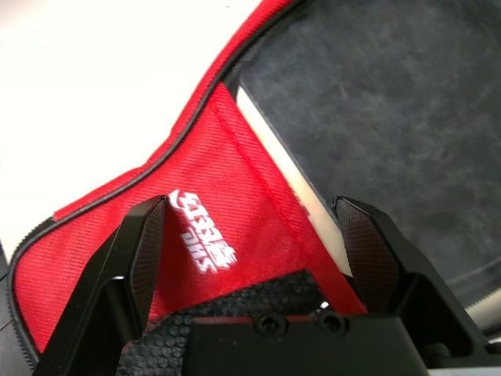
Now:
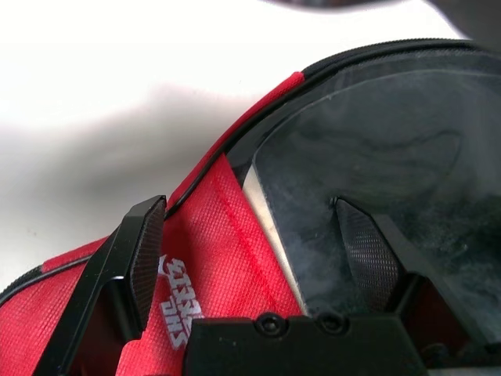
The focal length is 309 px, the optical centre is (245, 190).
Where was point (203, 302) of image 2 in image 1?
[223, 228]
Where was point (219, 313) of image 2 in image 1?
[239, 236]
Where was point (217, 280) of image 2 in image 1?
[231, 205]
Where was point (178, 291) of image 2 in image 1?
[196, 222]
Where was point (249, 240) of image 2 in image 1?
[259, 167]
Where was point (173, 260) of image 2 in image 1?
[186, 194]
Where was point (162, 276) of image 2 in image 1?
[177, 210]
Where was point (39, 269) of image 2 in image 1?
[51, 219]
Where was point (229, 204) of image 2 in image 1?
[234, 133]
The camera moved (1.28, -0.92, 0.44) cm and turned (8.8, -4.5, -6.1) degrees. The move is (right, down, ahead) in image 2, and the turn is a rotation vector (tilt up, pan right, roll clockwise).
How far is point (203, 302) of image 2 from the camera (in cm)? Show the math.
Match in image 1: (223, 228)
Lens distortion: small
Without the rotation = (223, 228) rotated by (-8.8, 4.5, 6.1) degrees = (240, 276)
Disparity in x = 240 - 203 = 37 px
Pixels from centre = 240 - 245 = -5 px
Depth = (focal length * move right - pixels from centre * move ahead) / disparity = (309 * 1.28 - (-5) * 0.44) / 37 = (395.52 - (-2.2)) / 37 = 397.72 / 37 = 10.7 cm
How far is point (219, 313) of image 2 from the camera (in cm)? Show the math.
Match in image 1: (239, 236)
Lens distortion: small
Without the rotation = (239, 236) rotated by (-8.8, 4.5, 6.1) degrees = (256, 286)
Disparity in x = 256 - 219 = 37 px
Pixels from centre = 256 - 245 = 11 px
Depth = (focal length * move right - pixels from centre * move ahead) / disparity = (309 * 1.28 - 11 * 0.44) / 37 = (395.52 - 4.84) / 37 = 390.68 / 37 = 10.6 cm
